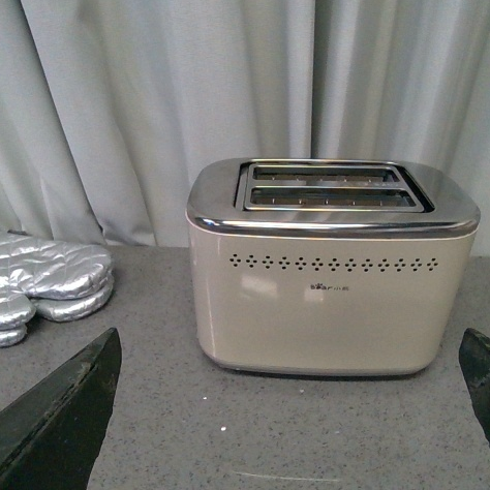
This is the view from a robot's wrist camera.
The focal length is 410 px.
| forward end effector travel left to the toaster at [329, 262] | 8.2 in. |
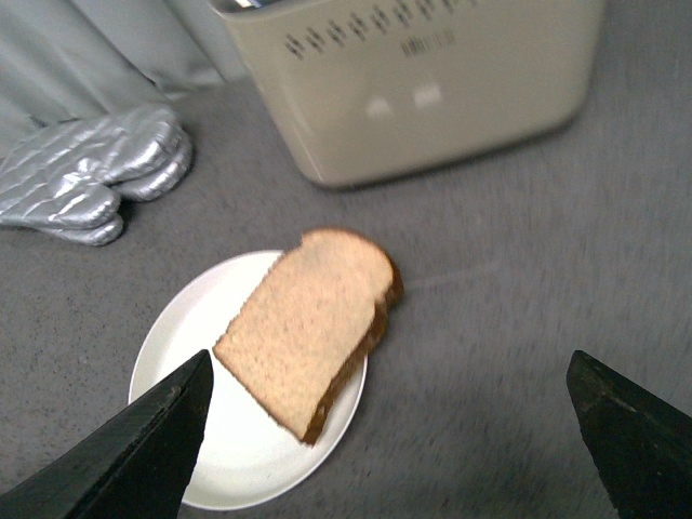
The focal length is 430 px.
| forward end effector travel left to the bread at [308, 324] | 6.3 in. |
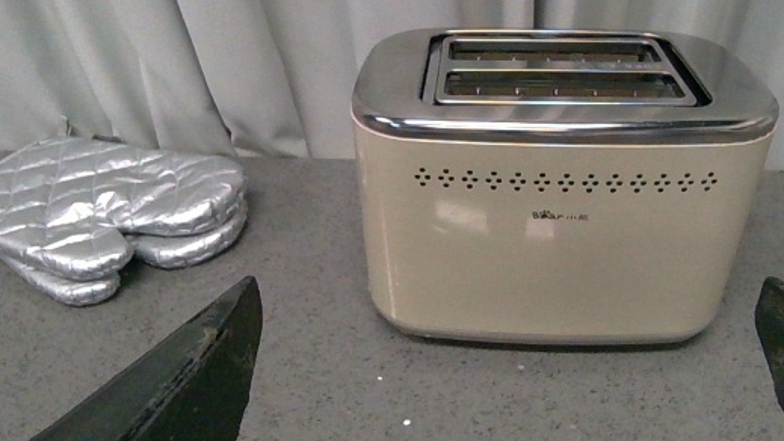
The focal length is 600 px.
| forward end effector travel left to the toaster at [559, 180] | 8.3 in. |
